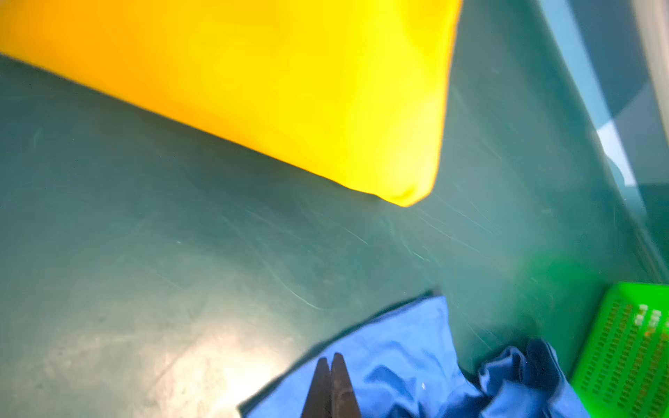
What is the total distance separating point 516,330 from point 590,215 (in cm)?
18.2

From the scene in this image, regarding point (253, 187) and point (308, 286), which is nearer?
point (253, 187)

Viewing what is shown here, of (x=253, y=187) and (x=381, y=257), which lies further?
(x=381, y=257)

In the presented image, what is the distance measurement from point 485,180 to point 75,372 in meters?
0.30

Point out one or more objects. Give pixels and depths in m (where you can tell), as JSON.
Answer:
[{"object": "blue t-shirt", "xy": [398, 354], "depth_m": 0.200}, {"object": "folded mustard yellow t-shirt", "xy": [271, 79]}]

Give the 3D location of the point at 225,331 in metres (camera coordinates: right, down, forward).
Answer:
(-0.064, 0.066, 0.141)

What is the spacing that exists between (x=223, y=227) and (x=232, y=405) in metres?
0.11

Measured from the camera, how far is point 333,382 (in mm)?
74

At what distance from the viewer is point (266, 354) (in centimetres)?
15.3

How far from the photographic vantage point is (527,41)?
21.3cm

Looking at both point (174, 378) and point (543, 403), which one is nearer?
point (174, 378)

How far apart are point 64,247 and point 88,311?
0.03 m

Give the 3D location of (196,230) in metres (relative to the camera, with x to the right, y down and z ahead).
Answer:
(-0.074, 0.008, 0.127)

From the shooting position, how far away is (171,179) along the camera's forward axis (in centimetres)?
11.9

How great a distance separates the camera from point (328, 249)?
16.1 centimetres

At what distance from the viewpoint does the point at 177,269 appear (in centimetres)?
12.6

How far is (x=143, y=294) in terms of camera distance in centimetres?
12.1

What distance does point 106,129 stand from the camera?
0.11 meters
